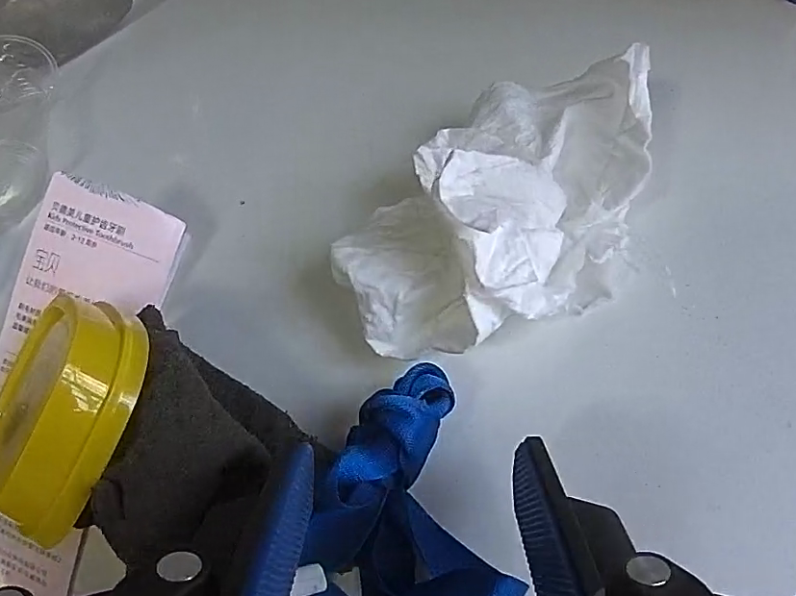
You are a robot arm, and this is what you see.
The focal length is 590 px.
gripper aperture needed for the paper at (515, 223)? Answer in centimeters. Roughly is fine.
9
How far is it from the knotted blue strap at (371, 527) over to the paper at (515, 223)? Answer in centimeters. Roughly is fine.
8
